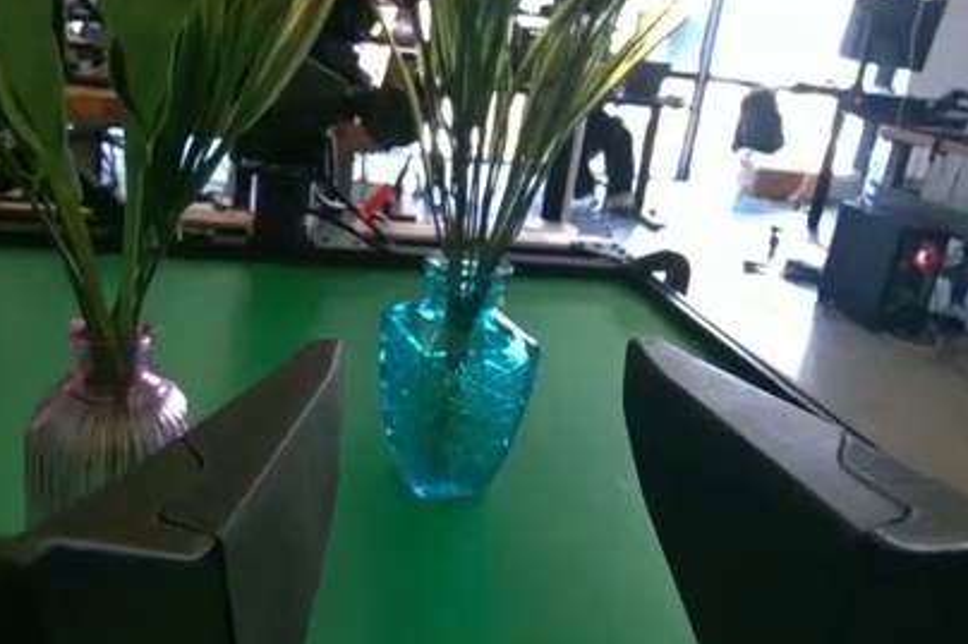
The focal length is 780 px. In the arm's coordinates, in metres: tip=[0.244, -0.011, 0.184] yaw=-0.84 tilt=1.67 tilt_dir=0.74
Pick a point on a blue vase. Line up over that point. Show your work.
Blue vase: pixel (458, 353)
Going straight down, the gripper lands: below the picture
Offset right in the picture ≈ 0.018 m
Offset up in the picture ≈ 0.258 m
Picture right, in the arm's axes = (cos(yaw), sin(yaw)) = (cos(-0.84), sin(-0.84)) = (0.667, -0.745)
Picture up, in the arm's axes = (-sin(yaw), cos(yaw)) = (0.745, 0.667)
Move = offset right * picture right + offset up * picture up = 0.018 * (0.667, -0.745) + 0.258 * (0.745, 0.667) = (0.204, 0.159) m
Goal = tip + move = (0.244, -0.011) + (0.204, 0.159) = (0.448, 0.148) m
Length of the move = sqrt(0.204^2 + 0.159^2) = 0.259 m
Lined up before moving (within 0.02 m)? 0.259 >= 0.02, so no
